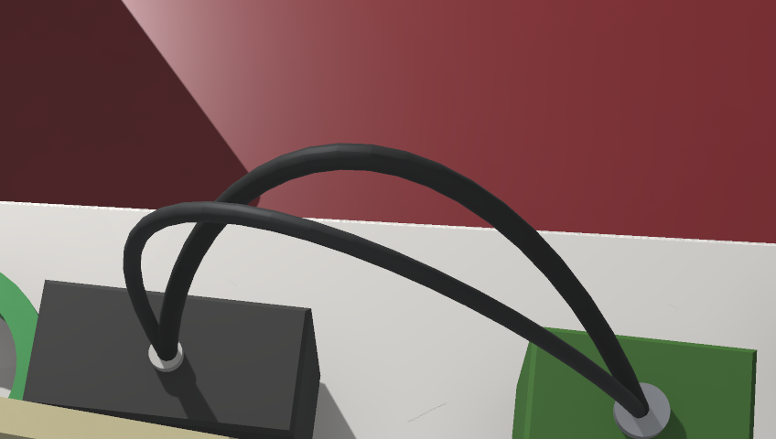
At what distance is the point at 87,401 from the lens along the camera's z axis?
0.668 metres

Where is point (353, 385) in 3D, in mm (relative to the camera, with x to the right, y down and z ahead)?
(-15, 74, 780)

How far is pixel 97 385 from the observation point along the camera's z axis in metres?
0.670

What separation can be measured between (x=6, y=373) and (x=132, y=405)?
0.135 m

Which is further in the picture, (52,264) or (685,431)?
(52,264)

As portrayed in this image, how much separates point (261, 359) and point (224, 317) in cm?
2.2

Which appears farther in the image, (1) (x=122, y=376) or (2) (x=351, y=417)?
(2) (x=351, y=417)

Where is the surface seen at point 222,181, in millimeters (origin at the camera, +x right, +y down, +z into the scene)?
(-147, -34, 1565)

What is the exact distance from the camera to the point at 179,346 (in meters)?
0.670

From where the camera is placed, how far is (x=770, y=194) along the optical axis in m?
1.561

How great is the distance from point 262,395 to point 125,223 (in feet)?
0.551

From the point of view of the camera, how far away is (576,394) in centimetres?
67.7

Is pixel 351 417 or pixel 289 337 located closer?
pixel 289 337

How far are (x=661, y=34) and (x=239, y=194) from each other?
44.64 inches

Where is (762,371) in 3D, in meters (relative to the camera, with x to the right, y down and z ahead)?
(0.167, 0.068, 0.782)

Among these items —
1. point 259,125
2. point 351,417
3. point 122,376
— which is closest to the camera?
point 122,376

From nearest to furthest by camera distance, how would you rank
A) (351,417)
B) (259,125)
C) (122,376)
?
(122,376), (351,417), (259,125)

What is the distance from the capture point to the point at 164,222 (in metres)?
0.513

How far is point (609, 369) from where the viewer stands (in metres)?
0.630

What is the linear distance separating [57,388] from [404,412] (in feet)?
0.563

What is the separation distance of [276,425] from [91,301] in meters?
0.088

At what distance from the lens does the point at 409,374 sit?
781 mm

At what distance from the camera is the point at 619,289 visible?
79.5cm
